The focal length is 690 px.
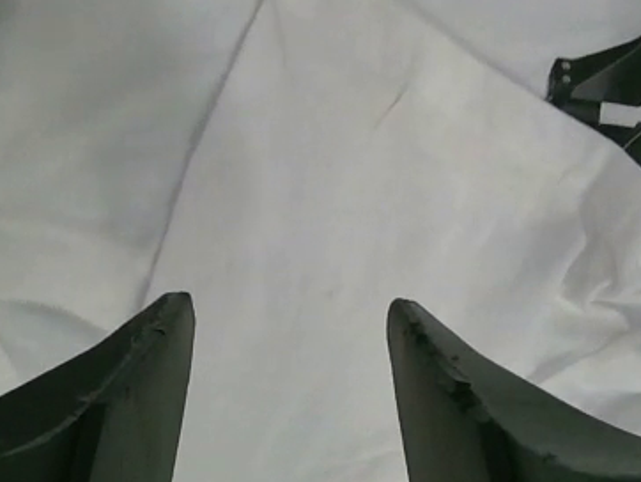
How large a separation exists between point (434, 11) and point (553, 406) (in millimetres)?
162

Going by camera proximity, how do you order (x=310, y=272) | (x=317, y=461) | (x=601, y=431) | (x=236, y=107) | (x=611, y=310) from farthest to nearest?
(x=611, y=310) > (x=317, y=461) > (x=310, y=272) > (x=236, y=107) > (x=601, y=431)

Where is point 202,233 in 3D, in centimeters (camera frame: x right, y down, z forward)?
(-3.8, -0.3, 22.1)

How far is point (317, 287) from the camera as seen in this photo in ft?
0.78

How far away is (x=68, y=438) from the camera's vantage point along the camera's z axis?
0.236 feet

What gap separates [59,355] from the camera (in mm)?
220

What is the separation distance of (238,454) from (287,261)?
77 millimetres

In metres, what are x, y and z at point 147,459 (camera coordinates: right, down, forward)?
(-0.027, 0.034, 0.107)

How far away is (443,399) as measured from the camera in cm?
9.9

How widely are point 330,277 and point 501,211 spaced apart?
0.07 metres

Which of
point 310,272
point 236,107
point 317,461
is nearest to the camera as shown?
point 236,107

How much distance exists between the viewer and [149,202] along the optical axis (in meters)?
0.21

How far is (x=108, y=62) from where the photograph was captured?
196 millimetres

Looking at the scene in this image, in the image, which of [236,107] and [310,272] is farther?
[310,272]

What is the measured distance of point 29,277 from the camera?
0.685 ft

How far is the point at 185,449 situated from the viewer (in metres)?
0.25

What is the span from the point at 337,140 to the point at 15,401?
15.4cm

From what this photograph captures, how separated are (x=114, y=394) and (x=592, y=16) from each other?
216 mm

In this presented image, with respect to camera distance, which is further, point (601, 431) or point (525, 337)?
point (525, 337)

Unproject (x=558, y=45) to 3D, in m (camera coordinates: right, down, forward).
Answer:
(0.082, -0.068, 0.238)

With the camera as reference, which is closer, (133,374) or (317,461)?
(133,374)

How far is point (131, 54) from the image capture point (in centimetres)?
19.7

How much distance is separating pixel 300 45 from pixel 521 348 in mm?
148
